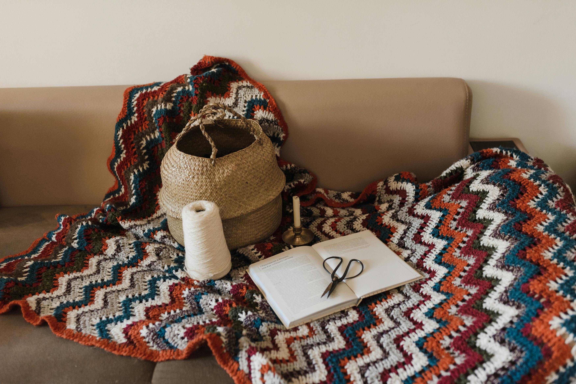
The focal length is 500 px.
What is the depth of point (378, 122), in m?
1.15
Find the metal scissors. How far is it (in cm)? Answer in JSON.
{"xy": [335, 277], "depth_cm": 95.5}
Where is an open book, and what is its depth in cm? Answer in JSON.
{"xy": [311, 280], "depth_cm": 96.0}
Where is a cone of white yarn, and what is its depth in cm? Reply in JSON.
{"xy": [204, 241], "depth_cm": 94.4}
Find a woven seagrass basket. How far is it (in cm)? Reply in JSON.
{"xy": [223, 175], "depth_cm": 97.6}
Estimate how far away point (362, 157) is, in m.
1.19
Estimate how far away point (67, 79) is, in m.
1.27
